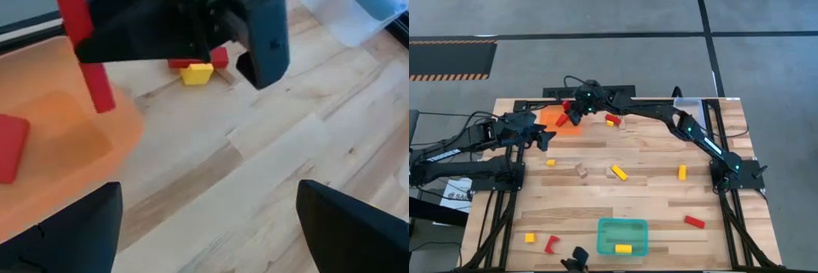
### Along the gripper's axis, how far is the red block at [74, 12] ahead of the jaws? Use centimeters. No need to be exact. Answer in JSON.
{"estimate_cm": 12}

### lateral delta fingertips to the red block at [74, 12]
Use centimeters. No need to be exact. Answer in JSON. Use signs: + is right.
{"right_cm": -7}

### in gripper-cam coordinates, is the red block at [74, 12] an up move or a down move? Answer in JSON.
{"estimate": "up"}

